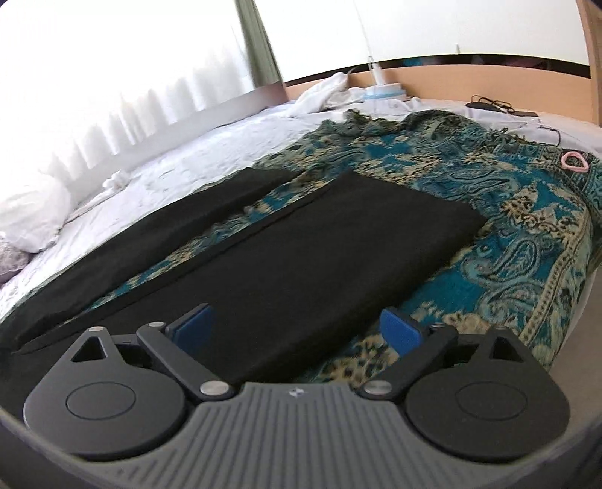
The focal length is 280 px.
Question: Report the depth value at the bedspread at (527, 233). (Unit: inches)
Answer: Close to 7.2 in.

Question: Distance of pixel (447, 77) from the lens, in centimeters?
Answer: Roughly 64.5 cm from the viewpoint.

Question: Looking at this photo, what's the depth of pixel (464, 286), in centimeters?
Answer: Approximately 17.9 cm.

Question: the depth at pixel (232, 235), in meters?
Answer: I'd say 0.348 m.

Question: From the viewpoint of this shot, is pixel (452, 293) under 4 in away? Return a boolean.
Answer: False

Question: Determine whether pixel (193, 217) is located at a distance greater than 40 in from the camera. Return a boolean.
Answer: False

